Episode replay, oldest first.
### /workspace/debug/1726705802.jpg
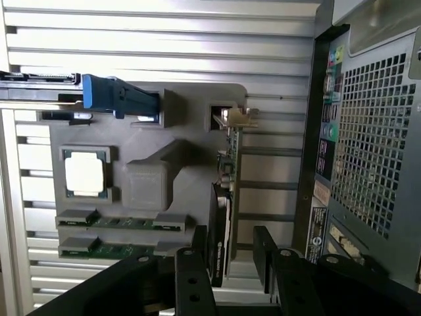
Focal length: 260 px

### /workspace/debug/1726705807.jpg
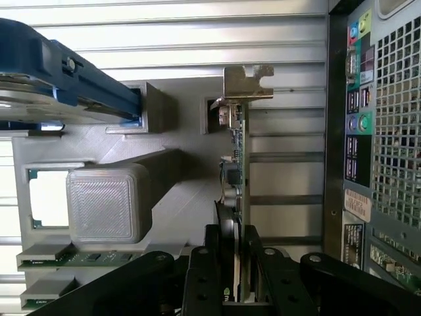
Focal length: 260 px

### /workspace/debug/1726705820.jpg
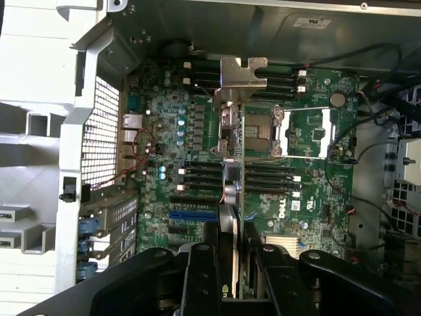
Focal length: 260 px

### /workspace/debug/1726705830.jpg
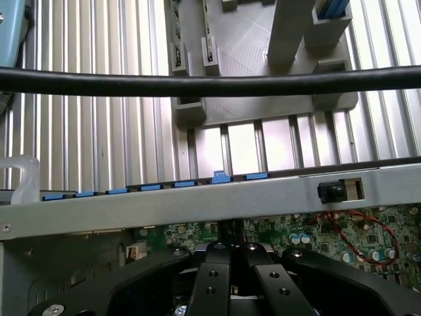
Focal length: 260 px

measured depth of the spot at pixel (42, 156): 12.7 in
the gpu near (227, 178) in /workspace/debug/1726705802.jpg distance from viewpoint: 8.8 in
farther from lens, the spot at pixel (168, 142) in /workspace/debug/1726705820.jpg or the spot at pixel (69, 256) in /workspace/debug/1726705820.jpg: the spot at pixel (168, 142) in /workspace/debug/1726705820.jpg
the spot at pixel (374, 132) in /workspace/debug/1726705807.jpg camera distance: 6.8 in
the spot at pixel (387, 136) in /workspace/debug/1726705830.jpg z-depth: 11.0 in
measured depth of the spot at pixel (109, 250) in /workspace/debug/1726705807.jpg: 9.5 in
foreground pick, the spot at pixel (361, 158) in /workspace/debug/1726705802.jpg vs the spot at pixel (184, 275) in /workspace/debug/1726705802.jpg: the spot at pixel (184, 275) in /workspace/debug/1726705802.jpg
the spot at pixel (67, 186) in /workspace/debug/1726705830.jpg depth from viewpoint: 12.3 in
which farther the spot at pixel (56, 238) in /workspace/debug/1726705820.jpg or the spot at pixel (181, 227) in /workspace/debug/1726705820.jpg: the spot at pixel (181, 227) in /workspace/debug/1726705820.jpg
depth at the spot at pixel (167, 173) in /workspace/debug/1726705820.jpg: 13.5 in
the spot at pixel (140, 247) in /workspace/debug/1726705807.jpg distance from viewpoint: 9.5 in
